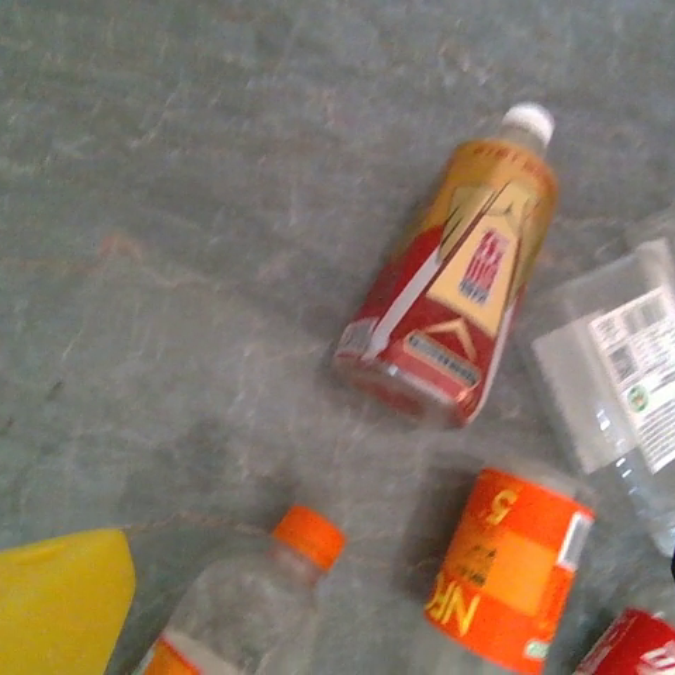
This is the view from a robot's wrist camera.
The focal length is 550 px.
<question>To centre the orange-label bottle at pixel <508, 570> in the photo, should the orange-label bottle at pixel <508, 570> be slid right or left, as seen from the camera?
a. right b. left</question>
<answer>b.</answer>
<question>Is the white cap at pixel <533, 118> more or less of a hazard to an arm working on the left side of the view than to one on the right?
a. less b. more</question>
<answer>a.</answer>
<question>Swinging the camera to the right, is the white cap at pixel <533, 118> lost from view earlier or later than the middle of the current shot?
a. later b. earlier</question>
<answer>a.</answer>
